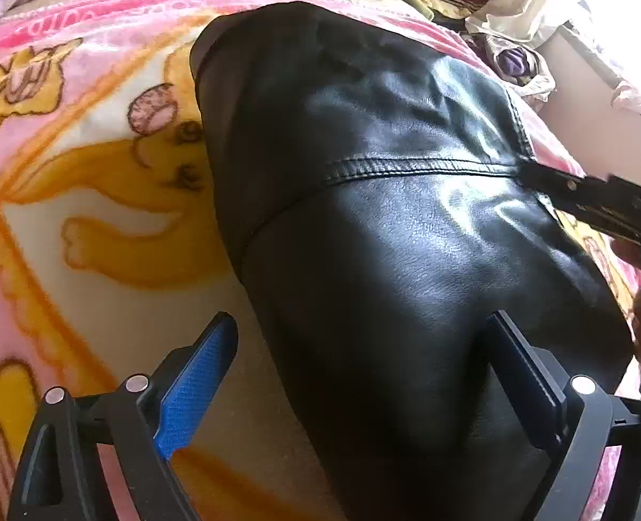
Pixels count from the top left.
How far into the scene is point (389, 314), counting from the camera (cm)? 10.4cm
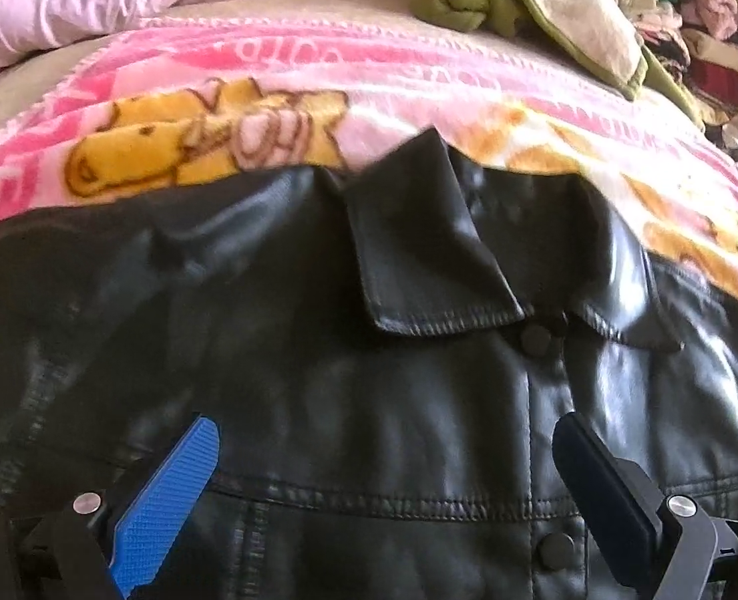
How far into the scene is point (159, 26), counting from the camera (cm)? 40.1cm
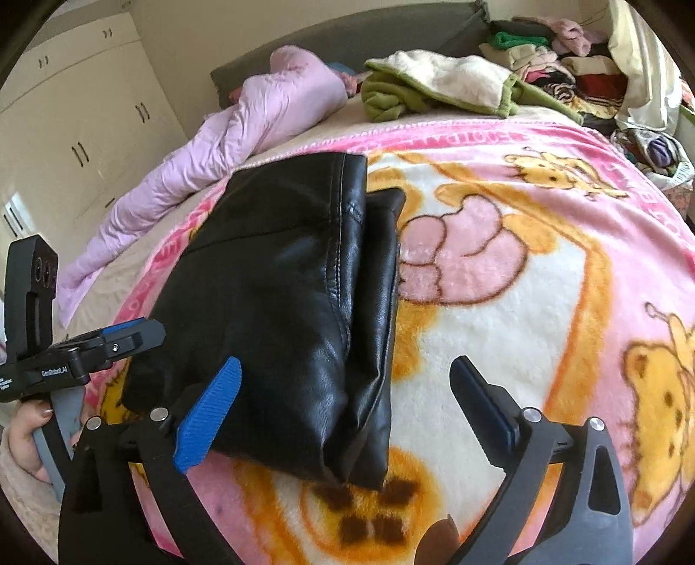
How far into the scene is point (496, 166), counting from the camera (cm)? 33.6cm
